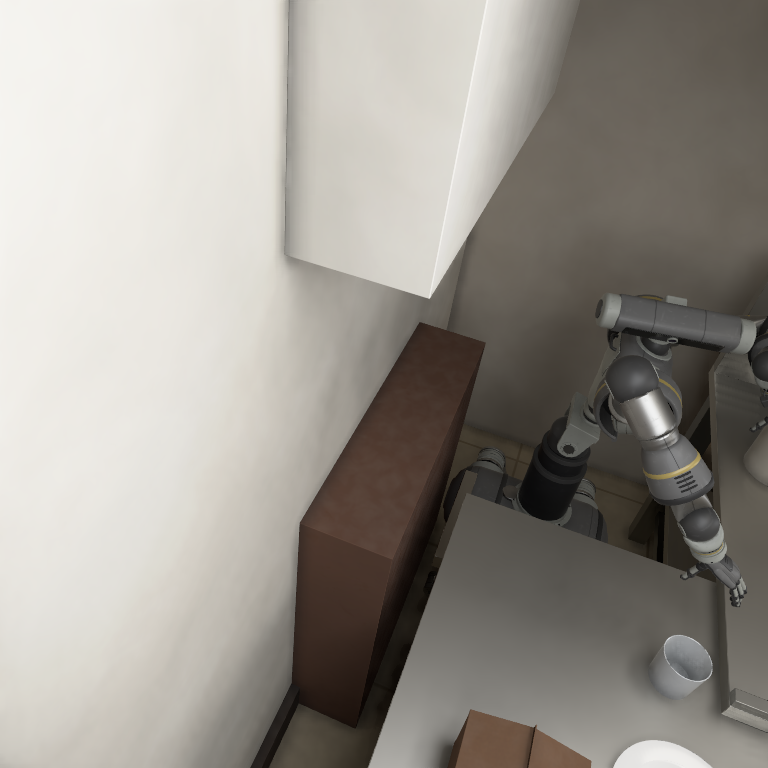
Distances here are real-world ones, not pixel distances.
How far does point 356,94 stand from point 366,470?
1.039 m

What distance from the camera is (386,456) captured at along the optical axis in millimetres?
1668

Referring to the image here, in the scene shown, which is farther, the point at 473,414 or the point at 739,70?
the point at 473,414

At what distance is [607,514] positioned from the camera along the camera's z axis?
285.0 centimetres

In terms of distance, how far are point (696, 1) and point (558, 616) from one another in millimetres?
1776

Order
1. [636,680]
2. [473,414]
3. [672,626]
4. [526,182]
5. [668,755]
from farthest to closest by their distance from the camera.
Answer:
[473,414] > [526,182] > [672,626] > [636,680] > [668,755]

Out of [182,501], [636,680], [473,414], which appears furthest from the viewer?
[473,414]

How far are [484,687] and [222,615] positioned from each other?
0.574 meters

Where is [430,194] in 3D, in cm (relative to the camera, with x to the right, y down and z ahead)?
(5.7, -23.1, 78.5)

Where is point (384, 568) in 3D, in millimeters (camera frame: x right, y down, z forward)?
(1, 421, 1469)

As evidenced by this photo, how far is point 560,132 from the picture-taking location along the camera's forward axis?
2.225 m

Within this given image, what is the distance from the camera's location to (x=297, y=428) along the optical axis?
4.065 feet

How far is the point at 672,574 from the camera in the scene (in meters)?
1.616

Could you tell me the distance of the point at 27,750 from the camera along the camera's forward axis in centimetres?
69.2

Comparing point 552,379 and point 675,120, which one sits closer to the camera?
point 675,120

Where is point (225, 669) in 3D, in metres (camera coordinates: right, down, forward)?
(-0.319, 0.574, 1.295)

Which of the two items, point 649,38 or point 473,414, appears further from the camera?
point 473,414

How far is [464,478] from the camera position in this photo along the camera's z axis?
2016 millimetres

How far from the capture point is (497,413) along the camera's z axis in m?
3.064

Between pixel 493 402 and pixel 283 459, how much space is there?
1949 mm

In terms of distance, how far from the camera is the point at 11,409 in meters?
0.510

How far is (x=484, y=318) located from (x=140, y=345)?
224.5cm

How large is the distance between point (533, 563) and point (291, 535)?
604 mm
